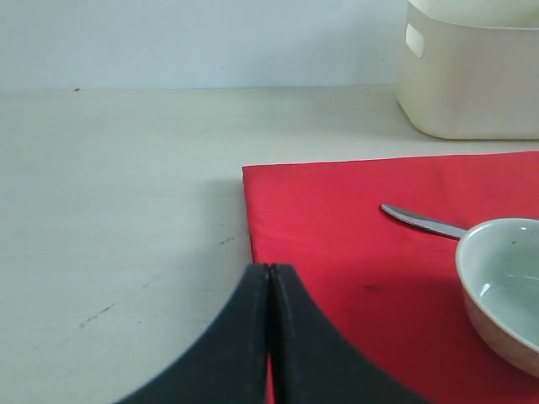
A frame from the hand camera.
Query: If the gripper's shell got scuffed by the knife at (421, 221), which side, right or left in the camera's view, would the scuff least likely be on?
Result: left
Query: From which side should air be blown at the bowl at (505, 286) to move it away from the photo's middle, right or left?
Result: left
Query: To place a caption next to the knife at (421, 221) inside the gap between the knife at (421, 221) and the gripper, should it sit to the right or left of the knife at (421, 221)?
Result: left
